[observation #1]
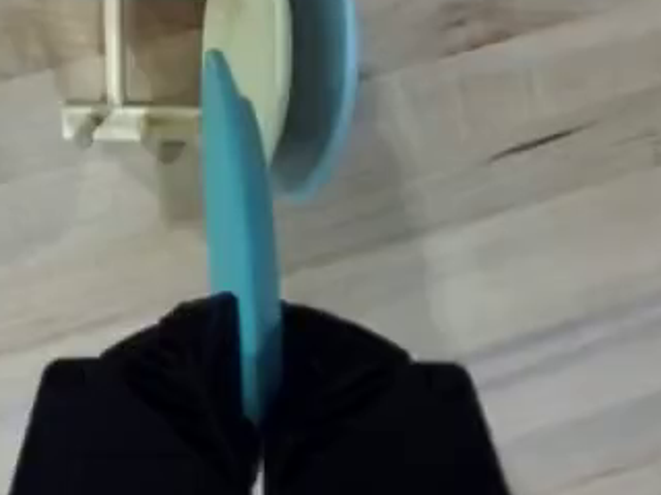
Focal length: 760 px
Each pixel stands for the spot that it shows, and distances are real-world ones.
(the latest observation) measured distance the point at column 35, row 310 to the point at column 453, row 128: 0.241 m.
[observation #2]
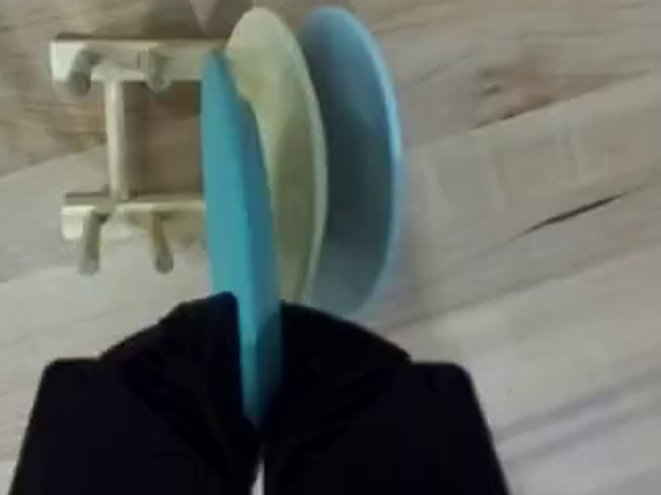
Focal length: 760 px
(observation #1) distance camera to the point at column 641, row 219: 0.456 m.
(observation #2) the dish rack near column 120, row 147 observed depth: 0.313 m.
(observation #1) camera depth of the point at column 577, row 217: 0.446 m.
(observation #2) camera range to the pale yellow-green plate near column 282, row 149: 0.248 m.
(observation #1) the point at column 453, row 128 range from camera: 0.412 m.
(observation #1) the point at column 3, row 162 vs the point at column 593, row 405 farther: The point at column 593, row 405.
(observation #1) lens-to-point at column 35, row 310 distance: 0.384 m.
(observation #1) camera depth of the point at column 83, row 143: 0.362 m.
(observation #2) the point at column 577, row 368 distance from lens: 0.428 m.
